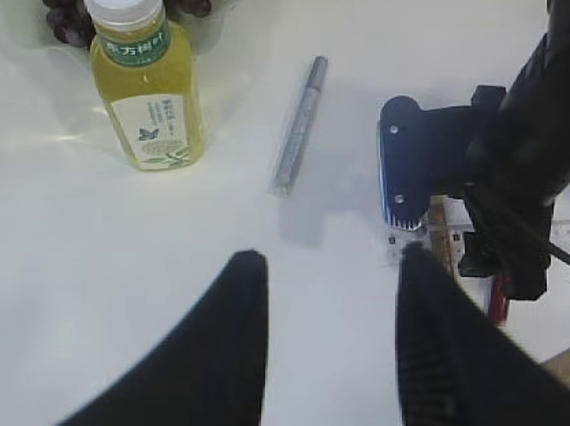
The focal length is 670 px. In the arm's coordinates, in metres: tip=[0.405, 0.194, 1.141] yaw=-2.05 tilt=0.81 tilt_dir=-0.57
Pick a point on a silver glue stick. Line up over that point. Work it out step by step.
Silver glue stick: pixel (297, 123)
Going straight down, the gripper lands at: (274, 402)
Gap right in the picture ≈ 0.010 m
Gap up in the picture ≈ 0.208 m
Picture right, in the arm's axes = (cos(yaw), sin(yaw)) = (cos(-2.05), sin(-2.05)) = (-0.461, -0.887)
Picture up, in the arm's axes = (-sin(yaw), cos(yaw)) = (0.887, -0.461)
Move = gap right · picture right + gap up · picture up = 0.010 · (-0.461, -0.887) + 0.208 · (0.887, -0.461) = (0.180, -0.105) m
Goal = tip + move = (0.405, 0.194) + (0.180, -0.105) = (0.585, 0.089) m
Length of the move = √(0.180² + (-0.105)²) = 0.208 m
Lined up to begin with (within 0.02 m)? 0.208 ≥ 0.02, so no
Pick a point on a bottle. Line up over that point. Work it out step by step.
Bottle: pixel (145, 75)
Going straight down, the gripper lands at: (274, 402)
Gap right in the picture ≈ -0.089 m
Gap up in the picture ≈ 0.174 m
Picture right, in the arm's axes = (cos(yaw), sin(yaw)) = (cos(-2.05), sin(-2.05)) = (-0.461, -0.887)
Picture up, in the arm's axes = (-sin(yaw), cos(yaw)) = (0.887, -0.461)
Move = gap right · picture right + gap up · picture up = -0.089 · (-0.461, -0.887) + 0.174 · (0.887, -0.461) = (0.195, -0.001) m
Goal = tip + move = (0.405, 0.194) + (0.195, -0.001) = (0.600, 0.193) m
Length of the move = √(0.195² + (-0.001)²) = 0.195 m
Lined up to begin with (within 0.02 m)? 0.195 ≥ 0.02, so no
